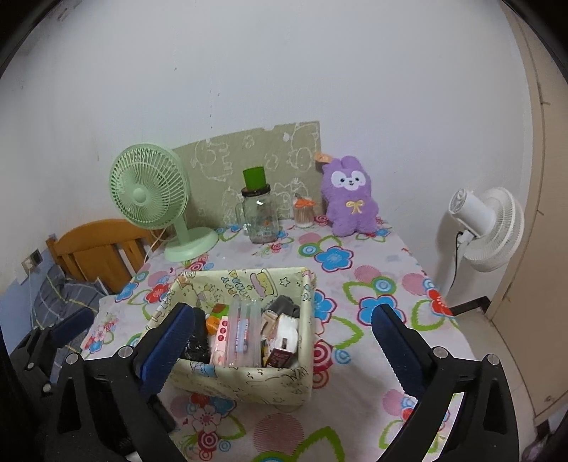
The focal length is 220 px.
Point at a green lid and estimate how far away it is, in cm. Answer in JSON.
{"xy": [255, 180], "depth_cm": 48.7}
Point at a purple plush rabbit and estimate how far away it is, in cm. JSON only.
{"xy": [346, 185], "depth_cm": 51.1}
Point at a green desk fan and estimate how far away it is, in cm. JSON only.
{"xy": [148, 182], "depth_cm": 38.8}
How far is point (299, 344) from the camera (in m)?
0.187
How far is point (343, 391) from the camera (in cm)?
21.3
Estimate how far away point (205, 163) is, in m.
0.592
